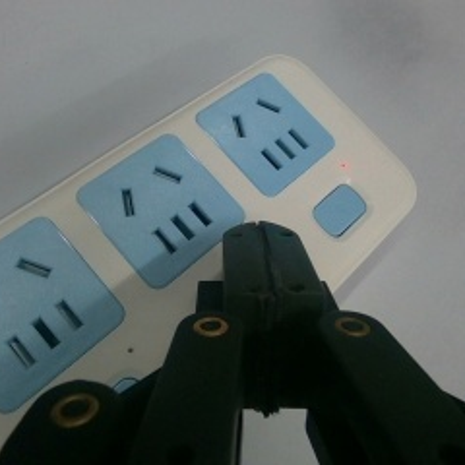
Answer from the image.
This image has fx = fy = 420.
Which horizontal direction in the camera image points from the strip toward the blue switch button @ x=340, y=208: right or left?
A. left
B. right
B
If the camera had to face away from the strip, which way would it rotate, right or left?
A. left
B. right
B
